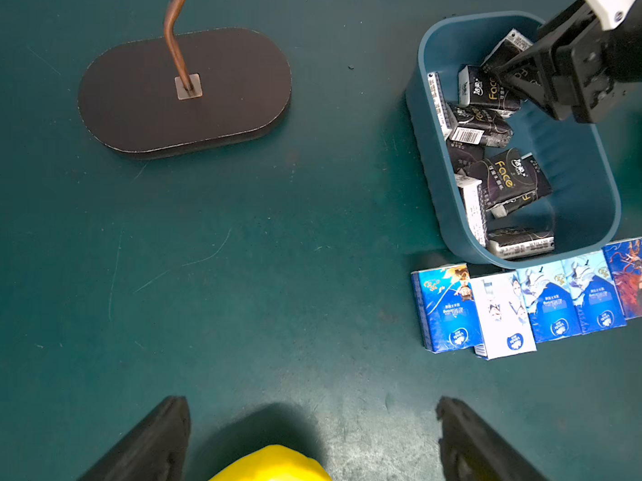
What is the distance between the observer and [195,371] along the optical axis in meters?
0.284

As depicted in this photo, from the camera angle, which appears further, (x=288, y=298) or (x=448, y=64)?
(x=448, y=64)

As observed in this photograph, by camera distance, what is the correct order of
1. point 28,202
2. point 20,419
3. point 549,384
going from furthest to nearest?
1. point 549,384
2. point 28,202
3. point 20,419

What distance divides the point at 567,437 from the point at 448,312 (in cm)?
18.0

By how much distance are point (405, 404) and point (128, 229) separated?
0.318m

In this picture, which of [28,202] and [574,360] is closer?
[28,202]

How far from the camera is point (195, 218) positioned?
308 mm

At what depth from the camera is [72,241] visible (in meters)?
0.290

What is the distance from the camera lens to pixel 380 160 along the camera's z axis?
1.123ft

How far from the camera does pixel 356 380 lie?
300 mm

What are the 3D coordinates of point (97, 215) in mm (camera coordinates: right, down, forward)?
(-221, -23, 297)

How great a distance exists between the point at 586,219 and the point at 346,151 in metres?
0.249

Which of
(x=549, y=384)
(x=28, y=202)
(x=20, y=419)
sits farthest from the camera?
(x=549, y=384)

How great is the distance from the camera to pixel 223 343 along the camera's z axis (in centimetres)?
29.1

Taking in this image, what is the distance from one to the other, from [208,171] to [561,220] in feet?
1.244

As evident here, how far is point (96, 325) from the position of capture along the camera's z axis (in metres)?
0.280

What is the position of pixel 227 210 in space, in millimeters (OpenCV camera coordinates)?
(-97, -29, 313)

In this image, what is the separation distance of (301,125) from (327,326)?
0.668 ft

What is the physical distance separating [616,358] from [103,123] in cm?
58.2

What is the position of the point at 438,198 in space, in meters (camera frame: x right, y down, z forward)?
(0.118, -0.040, 0.313)

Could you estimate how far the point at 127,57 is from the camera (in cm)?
31.7

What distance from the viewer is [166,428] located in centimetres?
8.1
